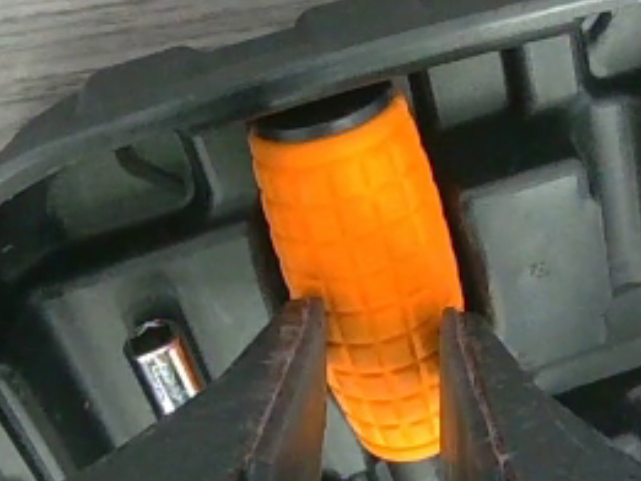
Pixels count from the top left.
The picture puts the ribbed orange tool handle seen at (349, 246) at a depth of 14.0 cm.
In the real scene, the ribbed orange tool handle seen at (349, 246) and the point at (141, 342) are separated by 3.7 cm, point to point.
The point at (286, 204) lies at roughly 14.0 cm from the camera.
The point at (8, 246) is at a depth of 14.5 cm.
